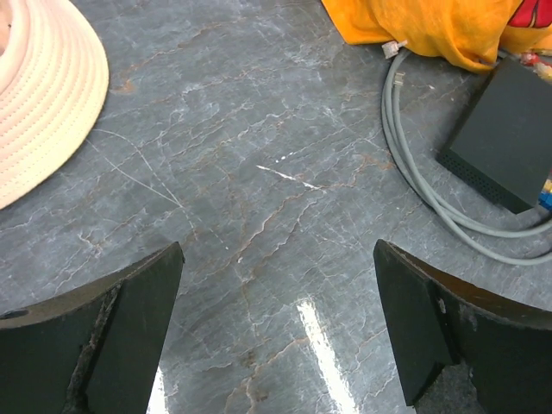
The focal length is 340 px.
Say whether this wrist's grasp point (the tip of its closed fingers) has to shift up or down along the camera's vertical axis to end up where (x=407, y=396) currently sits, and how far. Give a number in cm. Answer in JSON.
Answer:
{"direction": "down", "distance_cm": 4.4}

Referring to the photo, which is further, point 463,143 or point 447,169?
point 447,169

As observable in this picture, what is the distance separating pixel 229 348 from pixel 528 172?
0.331 metres

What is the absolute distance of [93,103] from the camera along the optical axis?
27.6 cm

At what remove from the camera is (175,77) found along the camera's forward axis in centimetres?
31.3

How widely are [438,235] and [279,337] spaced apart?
0.613ft

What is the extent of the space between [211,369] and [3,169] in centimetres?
20.8

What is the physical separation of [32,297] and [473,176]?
1.295 ft

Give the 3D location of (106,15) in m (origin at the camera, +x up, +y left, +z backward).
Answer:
(0.181, 0.164, -0.314)

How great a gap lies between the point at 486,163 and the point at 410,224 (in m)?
0.097

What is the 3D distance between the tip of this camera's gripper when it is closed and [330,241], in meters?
0.159

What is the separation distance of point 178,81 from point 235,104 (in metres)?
0.056

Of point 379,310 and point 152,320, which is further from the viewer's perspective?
point 379,310

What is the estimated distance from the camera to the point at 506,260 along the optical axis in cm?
33.9

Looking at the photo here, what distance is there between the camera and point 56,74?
264 millimetres

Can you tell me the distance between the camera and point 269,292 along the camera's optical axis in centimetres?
27.4

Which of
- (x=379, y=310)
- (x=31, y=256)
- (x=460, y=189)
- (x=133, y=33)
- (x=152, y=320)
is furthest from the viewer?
(x=460, y=189)

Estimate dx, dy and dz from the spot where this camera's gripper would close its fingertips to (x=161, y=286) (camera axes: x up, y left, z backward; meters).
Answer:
(-0.010, 0.041, 0.027)

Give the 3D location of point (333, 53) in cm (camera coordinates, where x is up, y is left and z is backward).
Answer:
(17.2, -5.8, -37.1)

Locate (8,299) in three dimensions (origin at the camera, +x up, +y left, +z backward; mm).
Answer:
(-63, 187, -229)

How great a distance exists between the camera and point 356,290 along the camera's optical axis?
294 millimetres

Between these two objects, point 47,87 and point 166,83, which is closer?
point 47,87

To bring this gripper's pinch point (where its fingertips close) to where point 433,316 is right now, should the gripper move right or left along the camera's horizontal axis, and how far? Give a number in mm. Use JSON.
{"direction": "right", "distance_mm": 44}

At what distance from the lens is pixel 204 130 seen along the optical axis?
0.996 ft

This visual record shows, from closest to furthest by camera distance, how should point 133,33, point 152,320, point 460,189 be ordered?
1. point 152,320
2. point 133,33
3. point 460,189

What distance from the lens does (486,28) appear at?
32.8 centimetres

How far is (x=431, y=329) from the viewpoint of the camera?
0.093 meters
